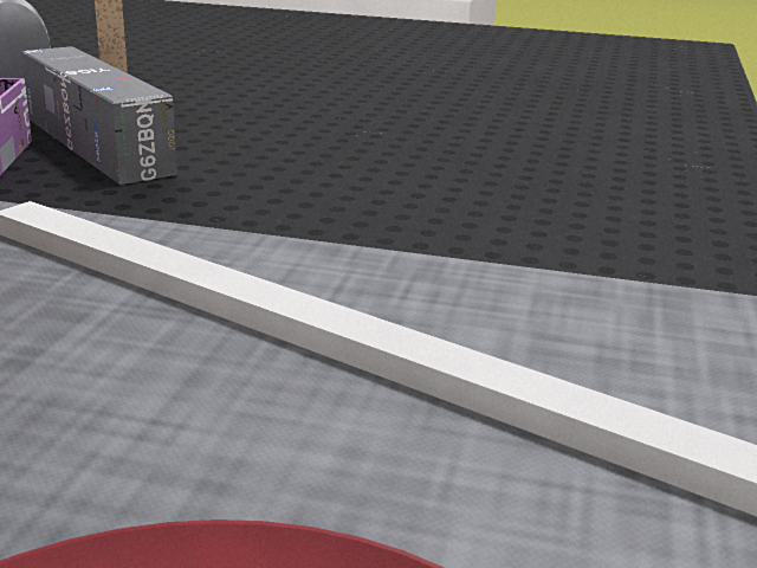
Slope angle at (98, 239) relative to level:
0 deg
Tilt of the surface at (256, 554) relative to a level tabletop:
30 deg
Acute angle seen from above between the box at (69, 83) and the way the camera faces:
37 deg
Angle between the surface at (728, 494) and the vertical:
0 deg
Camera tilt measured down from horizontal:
25 deg
